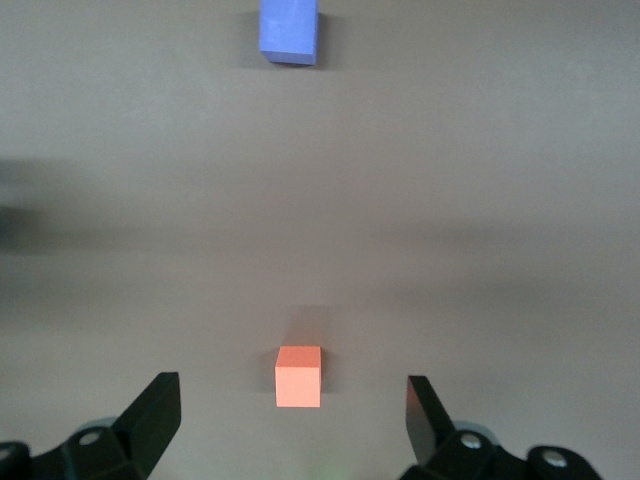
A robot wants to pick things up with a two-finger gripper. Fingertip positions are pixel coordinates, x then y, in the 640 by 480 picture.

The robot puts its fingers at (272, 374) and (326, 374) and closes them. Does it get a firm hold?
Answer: Yes

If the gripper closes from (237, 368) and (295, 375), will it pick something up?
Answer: No

